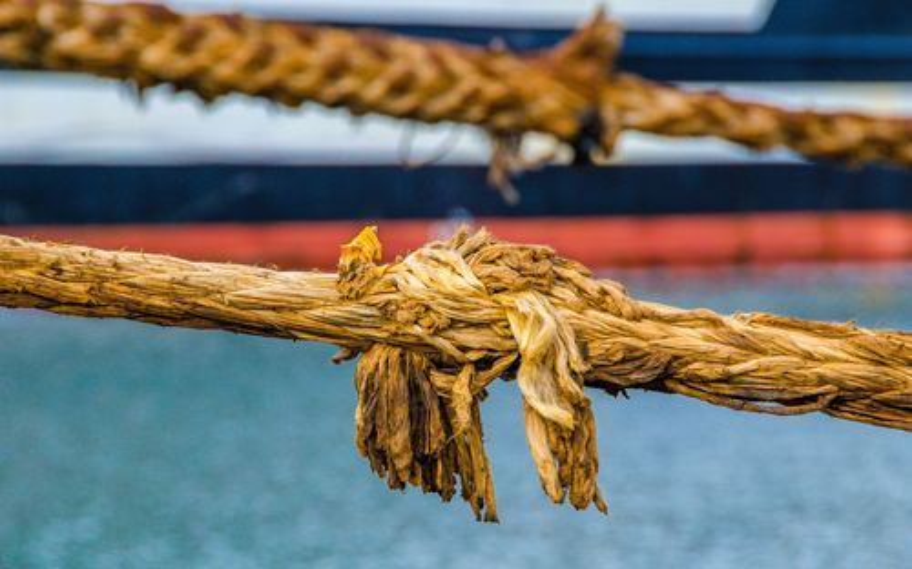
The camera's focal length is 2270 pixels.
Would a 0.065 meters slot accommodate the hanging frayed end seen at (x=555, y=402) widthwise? yes
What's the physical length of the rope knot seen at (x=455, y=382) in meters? The longest side of the rope knot seen at (x=455, y=382) is approximately 0.27 meters.
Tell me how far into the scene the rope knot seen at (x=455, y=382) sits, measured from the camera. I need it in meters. In this image, the depth of the rope knot seen at (x=455, y=382) is roughly 1.88 meters.
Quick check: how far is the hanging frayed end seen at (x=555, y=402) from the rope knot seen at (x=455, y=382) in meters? In the real scene, the hanging frayed end seen at (x=555, y=402) and the rope knot seen at (x=455, y=382) are separated by 0.10 meters, point to point.
